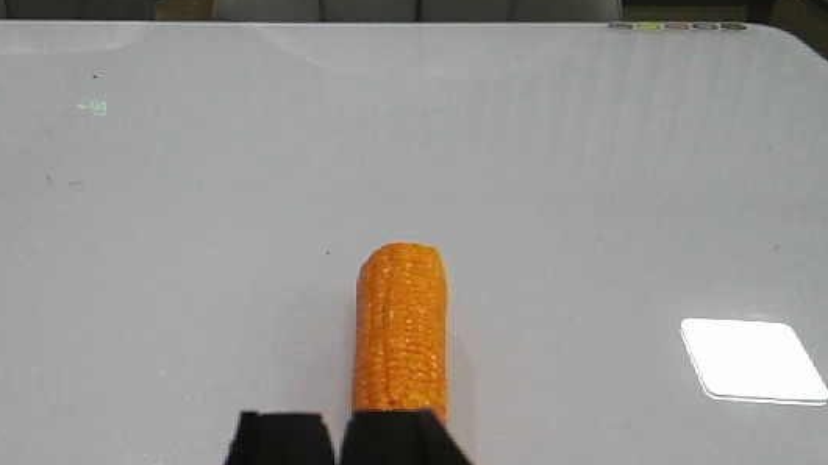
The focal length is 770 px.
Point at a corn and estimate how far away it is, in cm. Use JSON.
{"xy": [402, 326], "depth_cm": 32.8}
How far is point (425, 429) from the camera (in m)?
0.109
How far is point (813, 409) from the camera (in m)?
0.337
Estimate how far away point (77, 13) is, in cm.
112.4
